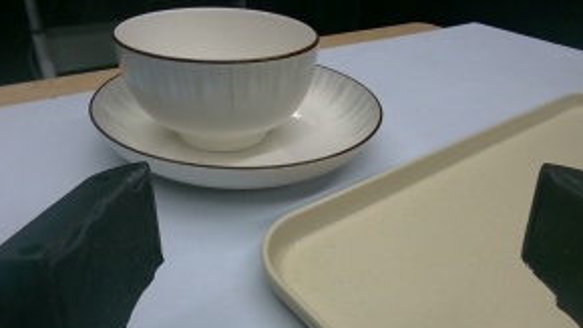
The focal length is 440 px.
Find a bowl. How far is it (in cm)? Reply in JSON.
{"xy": [218, 63], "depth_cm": 20.6}
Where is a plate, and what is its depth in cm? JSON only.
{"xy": [324, 135], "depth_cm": 30.1}
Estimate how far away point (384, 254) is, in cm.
20.9
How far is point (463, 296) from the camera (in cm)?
19.0
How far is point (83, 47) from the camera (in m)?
1.573
